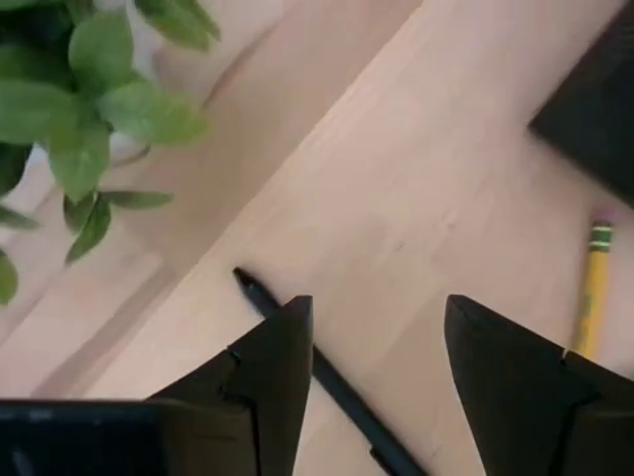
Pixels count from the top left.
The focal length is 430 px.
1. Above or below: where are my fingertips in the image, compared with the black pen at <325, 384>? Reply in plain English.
The fingertips appear above the black pen at <325, 384> in the image.
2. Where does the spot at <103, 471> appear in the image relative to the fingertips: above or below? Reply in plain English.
The spot at <103, 471> appears below the fingertips in the image.
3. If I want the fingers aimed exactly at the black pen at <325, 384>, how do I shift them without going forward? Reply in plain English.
12mm left and 71mm down, then it's aligned.
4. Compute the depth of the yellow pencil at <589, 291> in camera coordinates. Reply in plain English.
The camera is 192mm from the yellow pencil at <589, 291>.
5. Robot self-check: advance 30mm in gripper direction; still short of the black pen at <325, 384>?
Yes
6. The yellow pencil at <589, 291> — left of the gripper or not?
No
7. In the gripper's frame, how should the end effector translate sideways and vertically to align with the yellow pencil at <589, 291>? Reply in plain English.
The in-plane displacement from the gripper axis to the yellow pencil at <589, 291> amounts to 108mm right and 31mm down.
